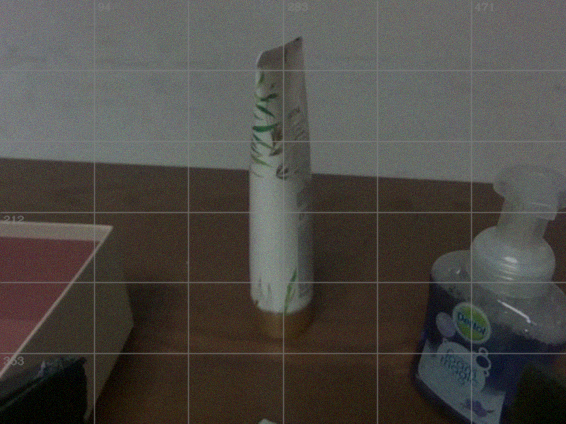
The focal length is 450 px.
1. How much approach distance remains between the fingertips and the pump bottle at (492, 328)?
116 mm
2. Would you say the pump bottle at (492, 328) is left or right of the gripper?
right
